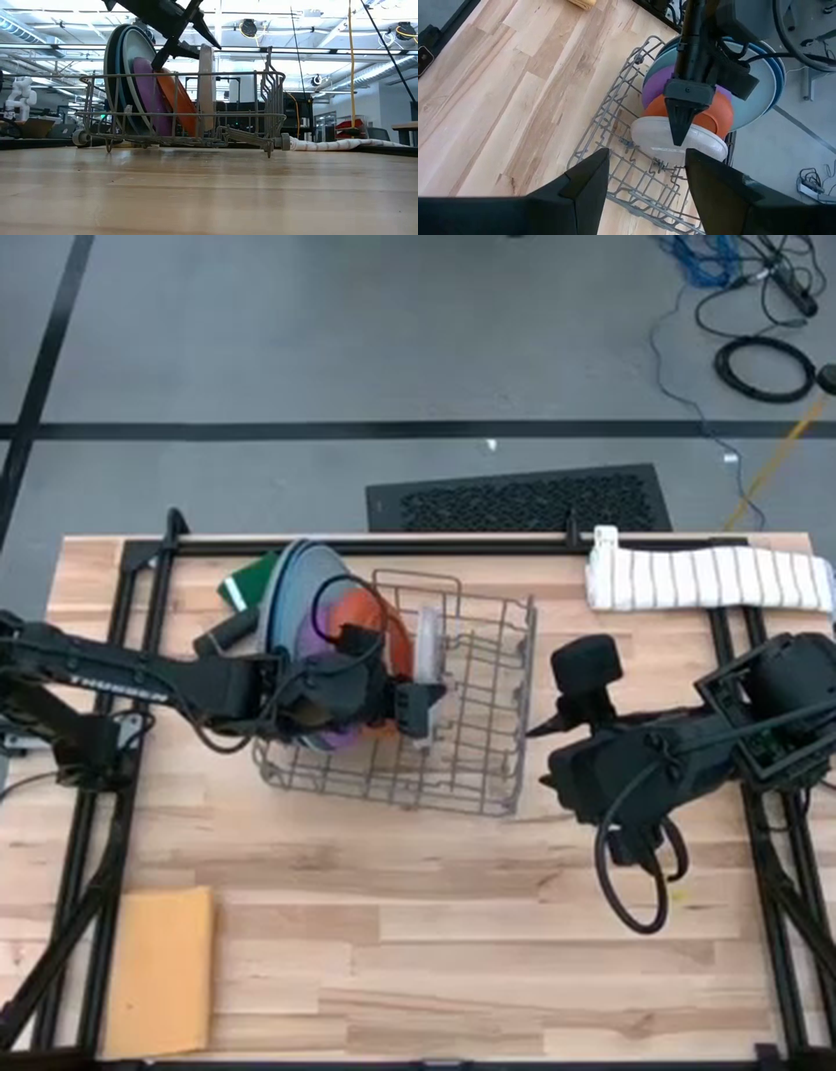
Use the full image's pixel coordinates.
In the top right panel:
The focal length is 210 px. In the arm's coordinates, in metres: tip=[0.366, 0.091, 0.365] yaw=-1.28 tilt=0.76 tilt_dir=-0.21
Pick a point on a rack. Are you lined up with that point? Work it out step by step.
Rack: pixel (614, 131)
Going straight down, the gripper lands at: (558, 174)
Gap right in the picture ≈ 0.117 m
Gap up in the picture ≈ 0.102 m
Picture right, in the arm's axes = (cos(yaw), sin(yaw)) = (cos(-1.28), sin(-1.28)) = (0.287, -0.958)
Picture up, in the arm's axes = (-sin(yaw), cos(yaw)) = (0.958, 0.287)
Move = gap right × picture right + gap up × picture up = 0.117 × (0.287, -0.958) + 0.102 × (0.958, 0.287) = (0.131, -0.083) m
New position = tip + move = (0.366, 0.091) + (0.131, -0.083) = (0.497, 0.008) m
Length of the move = √(0.131² + (-0.083)²) = 0.155 m
Lined up (within 0.02 m)? 0.155 ≥ 0.02, so no
